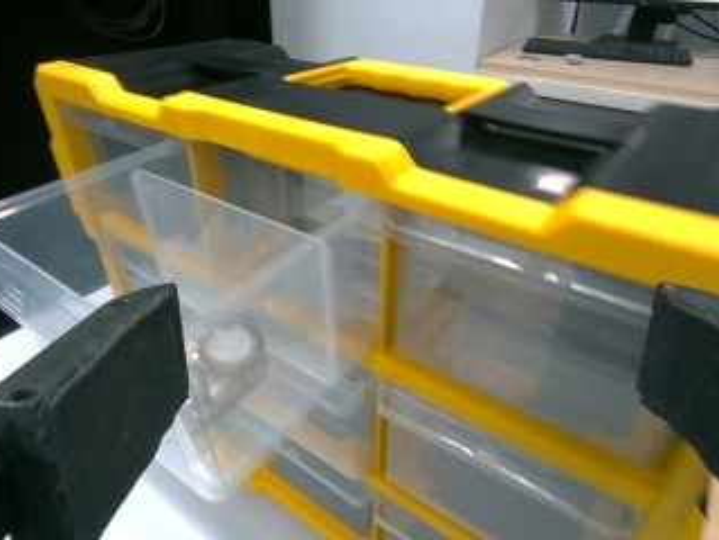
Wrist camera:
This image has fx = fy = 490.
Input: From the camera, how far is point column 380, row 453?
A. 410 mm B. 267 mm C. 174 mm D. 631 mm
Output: B
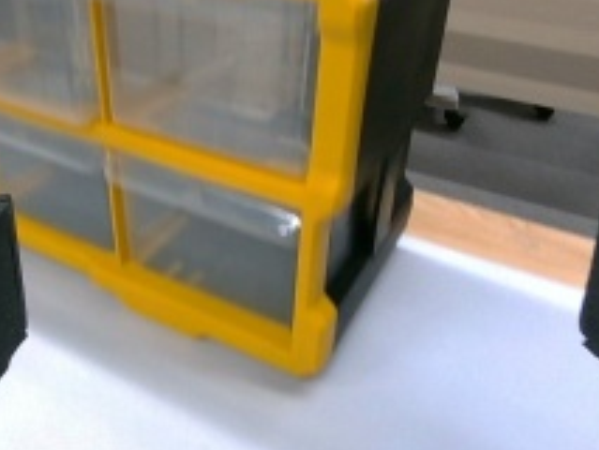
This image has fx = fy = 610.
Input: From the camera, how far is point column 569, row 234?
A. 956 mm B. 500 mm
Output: B
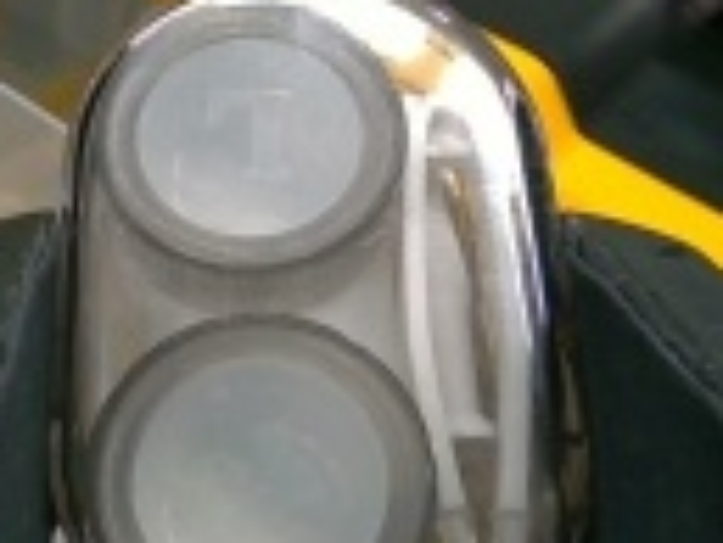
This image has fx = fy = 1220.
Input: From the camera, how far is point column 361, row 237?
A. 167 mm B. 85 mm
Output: B
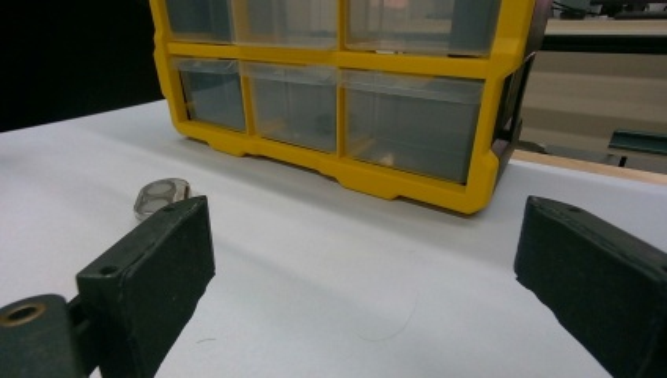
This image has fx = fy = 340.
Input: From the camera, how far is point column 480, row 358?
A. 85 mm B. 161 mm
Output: B
